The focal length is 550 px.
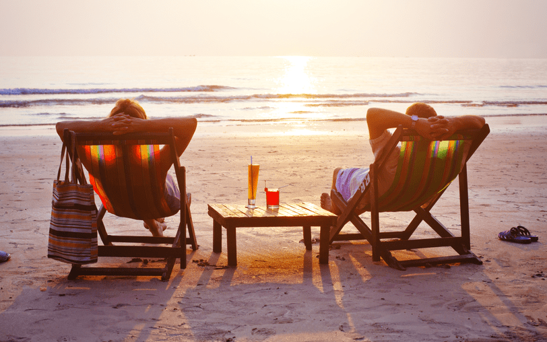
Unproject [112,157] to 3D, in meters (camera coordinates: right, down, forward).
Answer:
(-1.08, -0.09, 3.64)

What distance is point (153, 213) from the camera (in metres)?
3.94

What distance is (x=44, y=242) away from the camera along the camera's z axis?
14.8ft

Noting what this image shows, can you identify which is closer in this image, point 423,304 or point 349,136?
point 423,304

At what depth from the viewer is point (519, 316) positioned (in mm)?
3082

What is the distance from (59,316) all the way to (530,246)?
359 cm

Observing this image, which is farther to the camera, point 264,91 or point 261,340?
point 264,91

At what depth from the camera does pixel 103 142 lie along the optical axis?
353 centimetres

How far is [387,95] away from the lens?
3055 centimetres

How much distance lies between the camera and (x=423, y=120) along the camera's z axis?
373 centimetres

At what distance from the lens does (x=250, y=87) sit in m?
33.4

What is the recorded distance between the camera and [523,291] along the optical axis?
349cm

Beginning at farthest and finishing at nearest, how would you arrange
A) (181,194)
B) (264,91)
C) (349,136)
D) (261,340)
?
(264,91)
(349,136)
(181,194)
(261,340)

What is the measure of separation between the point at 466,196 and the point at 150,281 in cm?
239

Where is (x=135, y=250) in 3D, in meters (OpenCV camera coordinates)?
(-1.00, 0.58, 3.93)

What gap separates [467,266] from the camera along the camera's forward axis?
4045mm

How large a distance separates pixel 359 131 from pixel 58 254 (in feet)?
38.8

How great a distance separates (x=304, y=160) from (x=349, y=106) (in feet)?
51.6

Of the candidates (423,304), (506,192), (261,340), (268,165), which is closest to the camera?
(261,340)

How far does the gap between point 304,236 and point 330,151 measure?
6.30m

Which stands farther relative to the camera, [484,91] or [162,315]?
[484,91]

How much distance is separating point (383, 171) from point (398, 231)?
1.16m

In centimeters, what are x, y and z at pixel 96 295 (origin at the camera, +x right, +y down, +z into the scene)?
(-110, 78, 337)
